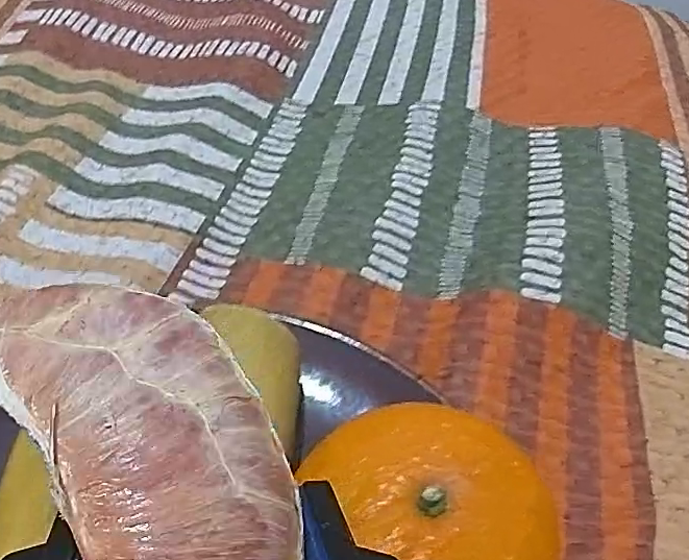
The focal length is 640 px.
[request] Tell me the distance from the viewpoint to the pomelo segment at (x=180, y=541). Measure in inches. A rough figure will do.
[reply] 3 inches
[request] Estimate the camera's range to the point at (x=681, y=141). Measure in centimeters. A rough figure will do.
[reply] 31 centimeters
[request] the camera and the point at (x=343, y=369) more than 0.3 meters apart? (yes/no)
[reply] no
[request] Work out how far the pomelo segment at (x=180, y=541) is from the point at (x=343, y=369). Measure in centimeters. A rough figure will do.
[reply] 11 centimeters
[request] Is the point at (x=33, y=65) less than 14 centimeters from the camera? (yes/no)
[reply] no
